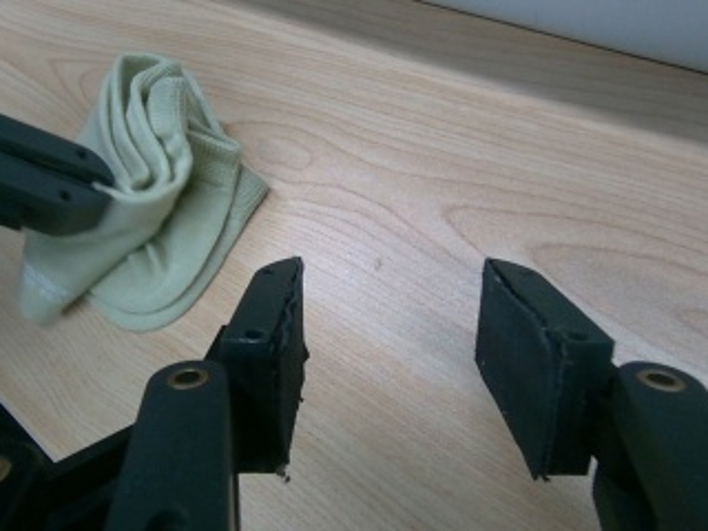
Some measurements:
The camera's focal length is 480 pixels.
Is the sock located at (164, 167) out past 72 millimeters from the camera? Yes
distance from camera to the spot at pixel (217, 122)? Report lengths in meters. The camera is 0.18 meters from the spot at pixel (217, 122).
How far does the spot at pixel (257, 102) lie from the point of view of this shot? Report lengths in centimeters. Around 19 centimeters.
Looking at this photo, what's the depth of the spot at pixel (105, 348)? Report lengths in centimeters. About 17 centimeters from the camera.
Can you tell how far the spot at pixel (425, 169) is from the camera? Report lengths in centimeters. About 16 centimeters.
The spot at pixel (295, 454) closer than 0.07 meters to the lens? No
